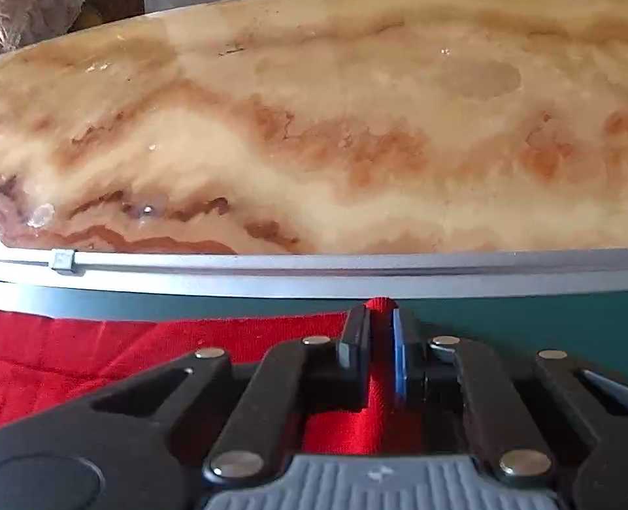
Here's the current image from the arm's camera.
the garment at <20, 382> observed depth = 18.4 cm
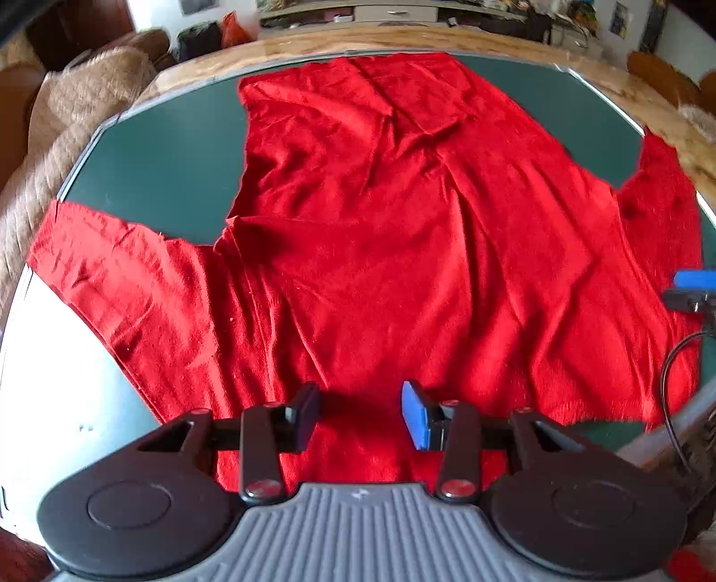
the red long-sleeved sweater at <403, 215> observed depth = 22.1 cm
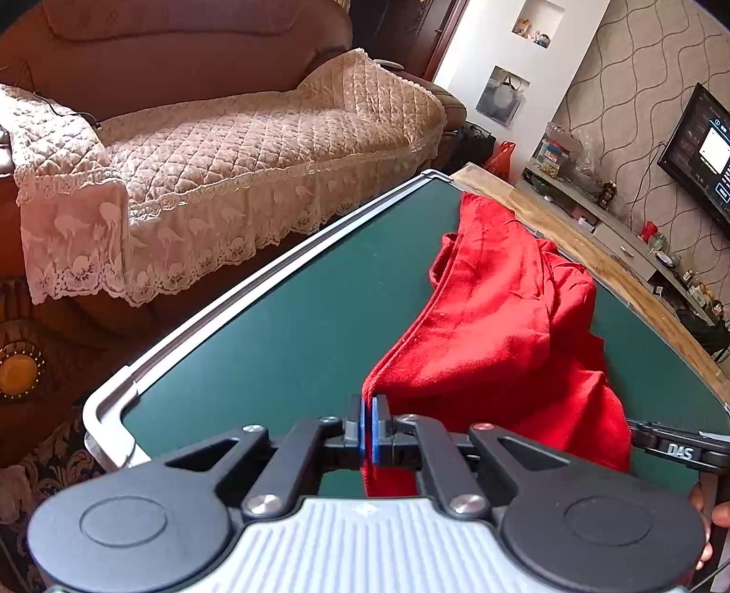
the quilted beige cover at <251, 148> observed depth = 65.7 cm
